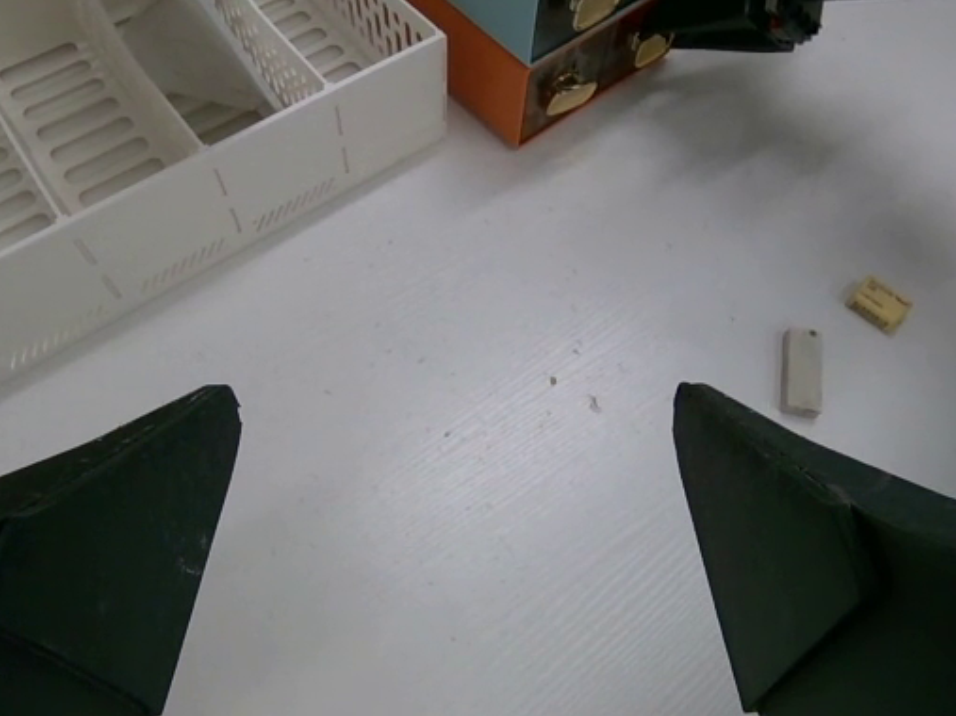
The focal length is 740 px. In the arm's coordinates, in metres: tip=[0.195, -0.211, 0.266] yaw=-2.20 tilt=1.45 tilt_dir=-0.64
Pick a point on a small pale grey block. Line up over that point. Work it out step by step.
Small pale grey block: pixel (802, 394)
Going straight down, the gripper lands at: (449, 624)
Offset right in the picture: about 0.207 m
Offset up in the picture: about 0.126 m
Picture right, in the arm's axes = (cos(yaw), sin(yaw)) = (cos(-2.20), sin(-2.20)) = (-0.589, -0.808)
Picture up, in the arm's axes = (-sin(yaw), cos(yaw)) = (0.808, -0.589)
Move = offset right * picture right + offset up * picture up = 0.207 * (-0.589, -0.808) + 0.126 * (0.808, -0.589) = (-0.020, -0.241) m
Target = tip + move = (0.195, -0.211) + (-0.020, -0.241) = (0.175, -0.452) m
Length of the move = sqrt((-0.020)^2 + (-0.241)^2) = 0.242 m
Already lined up (within 0.02 m)? 0.242 >= 0.02, so no
